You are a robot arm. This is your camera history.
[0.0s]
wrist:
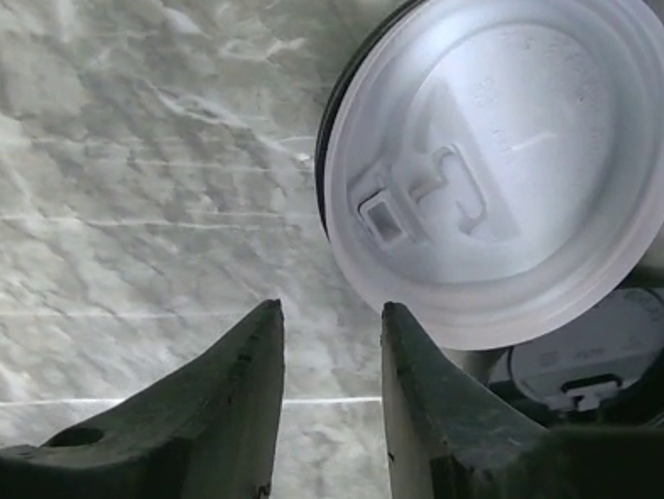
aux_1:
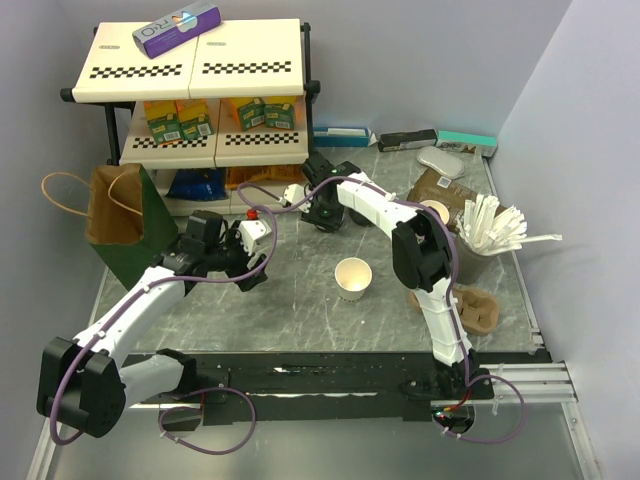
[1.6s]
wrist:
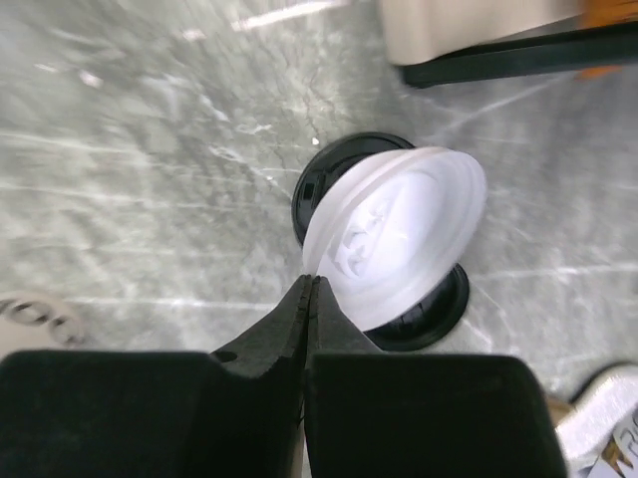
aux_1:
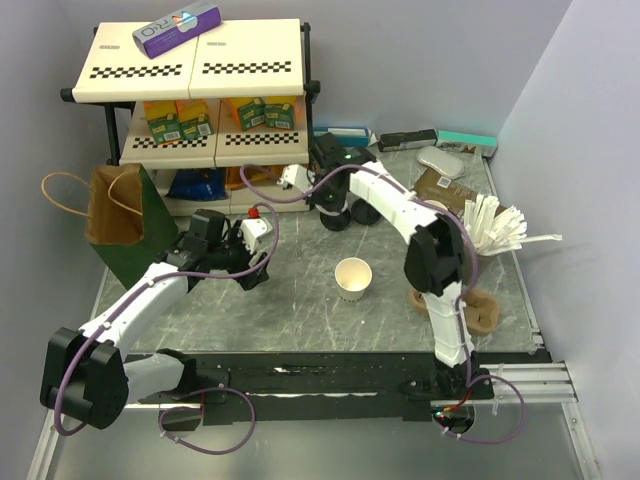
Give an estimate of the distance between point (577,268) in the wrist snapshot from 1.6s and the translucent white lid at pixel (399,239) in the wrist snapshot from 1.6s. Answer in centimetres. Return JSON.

{"answer_cm": 24.0}

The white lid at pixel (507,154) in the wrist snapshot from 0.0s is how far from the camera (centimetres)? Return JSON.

{"answer_cm": 17.2}

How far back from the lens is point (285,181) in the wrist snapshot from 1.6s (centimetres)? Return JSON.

{"answer_cm": 24.4}

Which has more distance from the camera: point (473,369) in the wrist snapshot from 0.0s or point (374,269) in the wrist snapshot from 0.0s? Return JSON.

{"answer": "point (473,369) in the wrist snapshot from 0.0s"}

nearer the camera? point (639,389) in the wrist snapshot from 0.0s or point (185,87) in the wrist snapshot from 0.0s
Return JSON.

{"answer": "point (185,87) in the wrist snapshot from 0.0s"}

